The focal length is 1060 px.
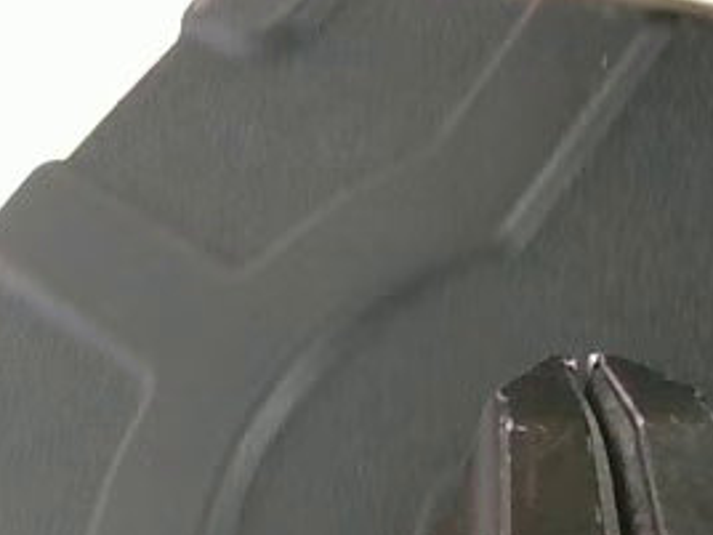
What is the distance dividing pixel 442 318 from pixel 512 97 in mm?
33

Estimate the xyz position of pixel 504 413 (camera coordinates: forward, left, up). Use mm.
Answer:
(82, -12, -12)

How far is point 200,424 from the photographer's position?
127mm

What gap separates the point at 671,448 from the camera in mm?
78

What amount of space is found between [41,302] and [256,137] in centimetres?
3.8

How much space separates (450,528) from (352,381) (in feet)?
0.17

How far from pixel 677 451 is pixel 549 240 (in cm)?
4.6

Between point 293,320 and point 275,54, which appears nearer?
point 293,320

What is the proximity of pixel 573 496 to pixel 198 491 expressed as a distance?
6.0 centimetres

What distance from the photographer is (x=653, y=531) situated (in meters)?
0.07

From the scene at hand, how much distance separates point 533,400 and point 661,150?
0.160ft

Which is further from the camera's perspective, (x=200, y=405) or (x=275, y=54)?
(x=275, y=54)

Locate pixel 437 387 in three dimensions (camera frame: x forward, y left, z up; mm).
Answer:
(116, -9, -13)

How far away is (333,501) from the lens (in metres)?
0.11

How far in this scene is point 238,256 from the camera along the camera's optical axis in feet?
0.47

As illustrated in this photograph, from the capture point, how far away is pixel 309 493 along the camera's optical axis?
0.11m

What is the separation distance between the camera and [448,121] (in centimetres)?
13.9

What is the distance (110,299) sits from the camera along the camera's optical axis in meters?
0.15

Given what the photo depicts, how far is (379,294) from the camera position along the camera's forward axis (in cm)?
12.6

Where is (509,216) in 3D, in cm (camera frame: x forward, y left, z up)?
(12.4, -1.8, 0.6)
